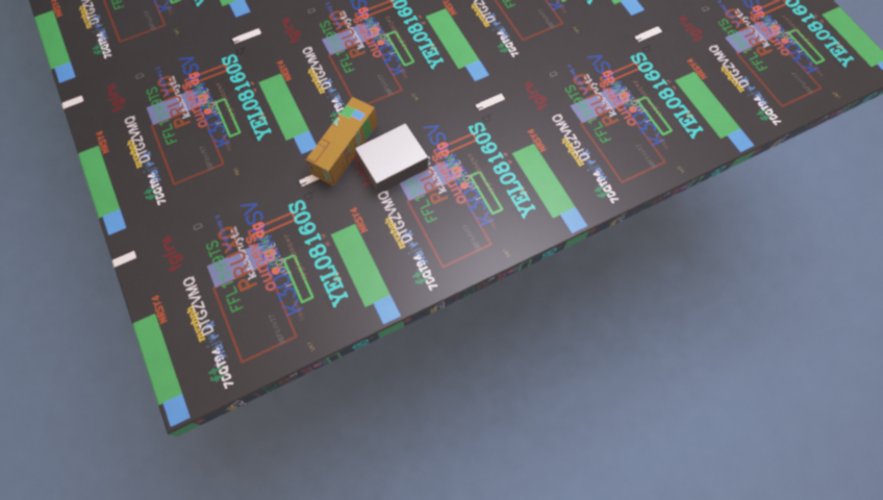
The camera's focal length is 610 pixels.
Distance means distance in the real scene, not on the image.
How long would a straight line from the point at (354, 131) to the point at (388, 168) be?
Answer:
7cm
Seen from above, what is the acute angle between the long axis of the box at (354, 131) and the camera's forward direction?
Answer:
30 degrees
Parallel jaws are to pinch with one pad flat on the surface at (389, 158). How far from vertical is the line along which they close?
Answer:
0 degrees
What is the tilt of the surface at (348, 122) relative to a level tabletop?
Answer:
0 degrees
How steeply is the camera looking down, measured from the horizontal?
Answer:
68 degrees
